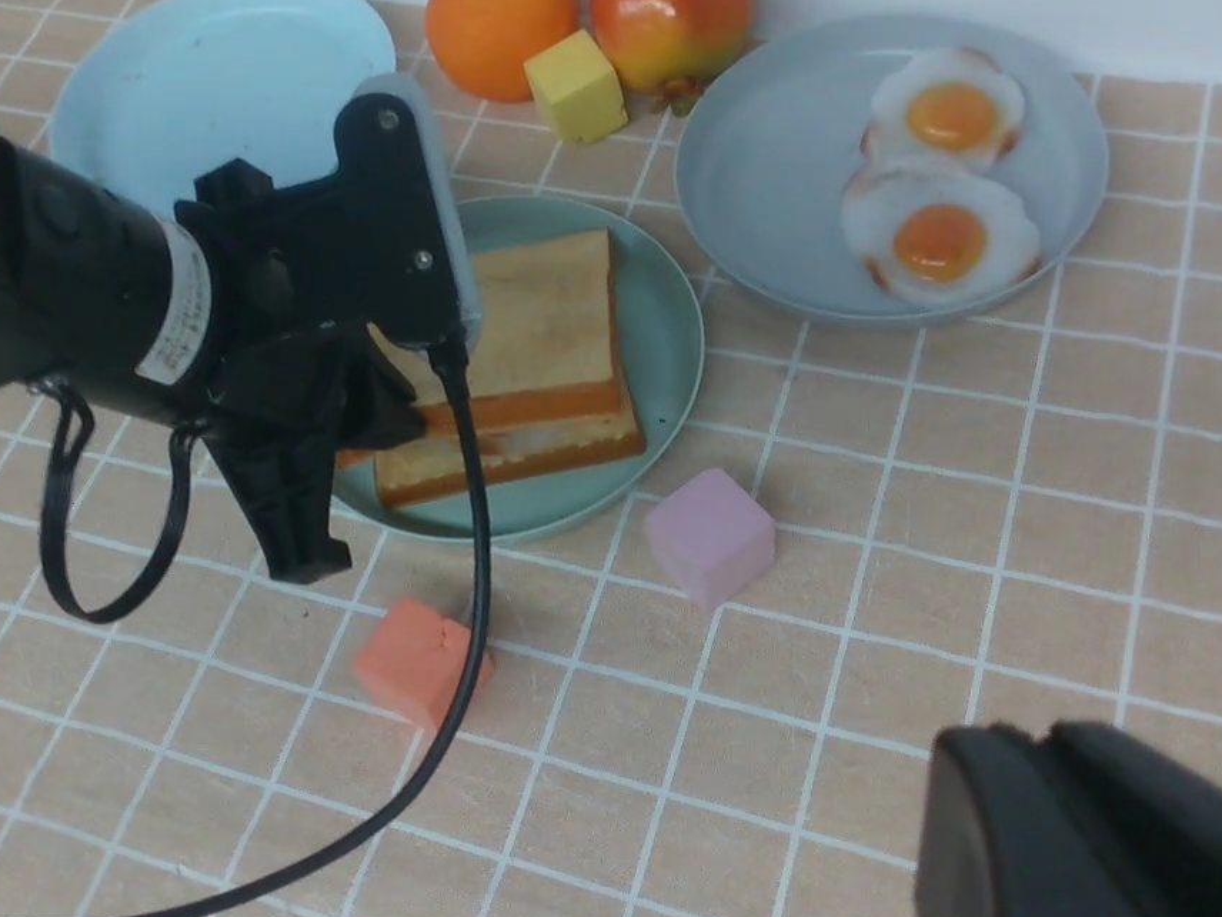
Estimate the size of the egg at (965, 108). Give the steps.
Actual span ≈ 6.8 cm
Edge pixels: (872, 97), (1024, 116)
Span in pixels = sqrt((1024 - 872)^2 + (116 - 97)^2) = 153 px
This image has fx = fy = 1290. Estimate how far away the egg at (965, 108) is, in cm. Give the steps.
Depth = focal length * actual span / span in pixels = 1290 * 6.8 / 153 = 57.3 cm
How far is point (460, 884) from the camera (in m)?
0.466
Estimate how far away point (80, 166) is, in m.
0.692
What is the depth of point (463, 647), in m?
0.475
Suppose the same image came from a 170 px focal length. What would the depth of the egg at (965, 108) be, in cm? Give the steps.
Depth = focal length * actual span / span in pixels = 170 * 6.8 / 153 = 7.6 cm
